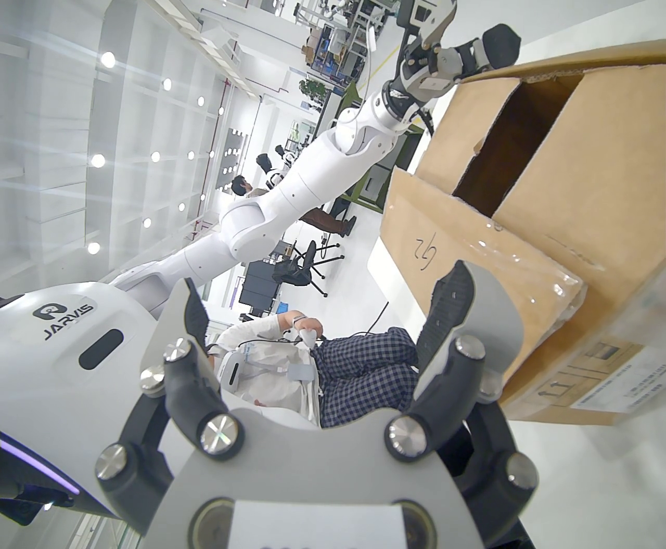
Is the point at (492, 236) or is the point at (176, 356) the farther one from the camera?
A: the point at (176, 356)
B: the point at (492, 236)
B
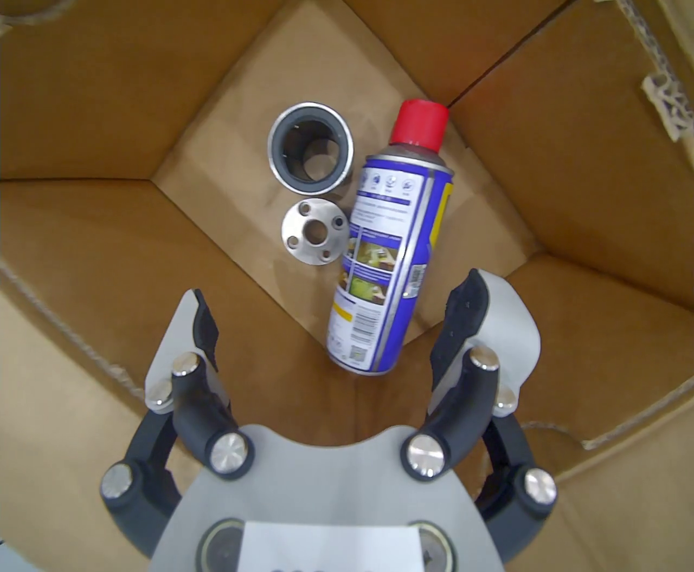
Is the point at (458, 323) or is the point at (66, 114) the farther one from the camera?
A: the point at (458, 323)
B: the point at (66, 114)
B
